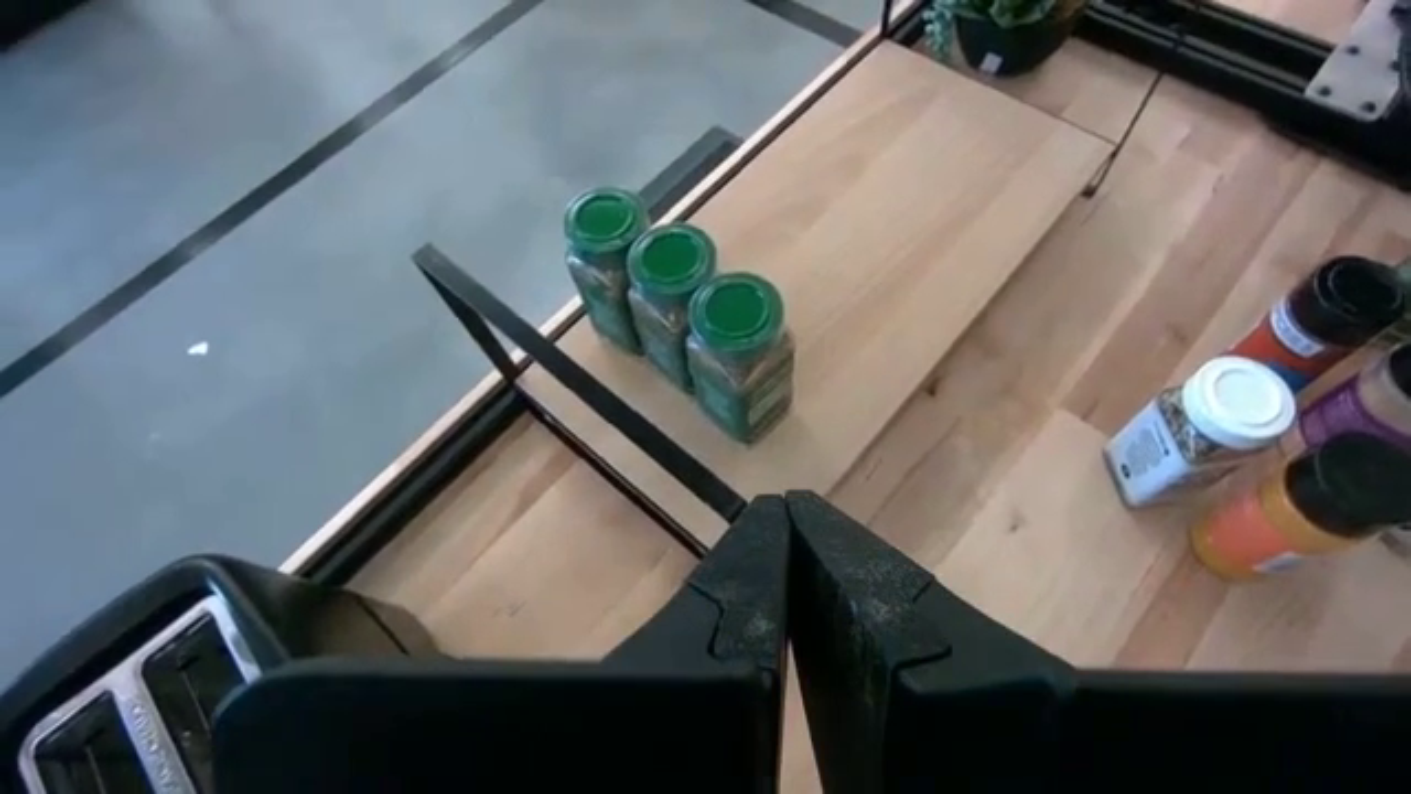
> If the green-lidded jar at <737, 342> is handed over to where the white-capped jar at <1218, 417> sits, which way does it travel in the image, right or left?
right
> Suppose the image is rotated so its left edge becomes the top edge. Would the green-capped jar at <673, 252> be above or below the white-capped jar at <1218, 417>?
above
> If this image loads line by line from the bottom up, which of the white-capped jar at <1218, 417> or the green-capped jar at <673, 252> appears on screen first?
the white-capped jar
